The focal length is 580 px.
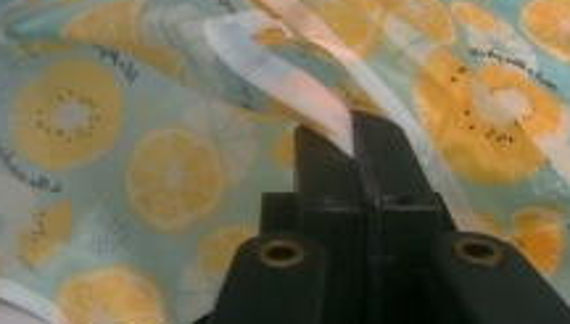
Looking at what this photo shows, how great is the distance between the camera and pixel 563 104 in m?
0.274

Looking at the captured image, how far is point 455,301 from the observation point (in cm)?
6.5

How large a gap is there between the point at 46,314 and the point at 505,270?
212mm

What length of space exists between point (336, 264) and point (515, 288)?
2.5 centimetres

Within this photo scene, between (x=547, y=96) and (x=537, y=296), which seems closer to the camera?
(x=537, y=296)

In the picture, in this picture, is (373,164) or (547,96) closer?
(373,164)

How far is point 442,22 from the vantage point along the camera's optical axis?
0.300 m

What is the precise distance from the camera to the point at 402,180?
86mm

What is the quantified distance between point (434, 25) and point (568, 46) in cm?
6.9

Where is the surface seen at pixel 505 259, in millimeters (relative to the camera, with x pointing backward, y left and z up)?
(-72, -27, -12)

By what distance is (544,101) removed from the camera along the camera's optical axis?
0.903ft

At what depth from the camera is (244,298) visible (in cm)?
6.5

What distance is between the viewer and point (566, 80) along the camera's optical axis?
28.2 centimetres

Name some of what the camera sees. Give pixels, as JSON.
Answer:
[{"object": "pale strap", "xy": [288, 77]}]

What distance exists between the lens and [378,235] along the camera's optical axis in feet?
0.260

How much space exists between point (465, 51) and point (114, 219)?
19.1 cm

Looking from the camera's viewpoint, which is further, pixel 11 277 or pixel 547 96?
pixel 547 96

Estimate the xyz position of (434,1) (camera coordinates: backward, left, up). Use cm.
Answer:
(-30.9, -8.2, 8.9)
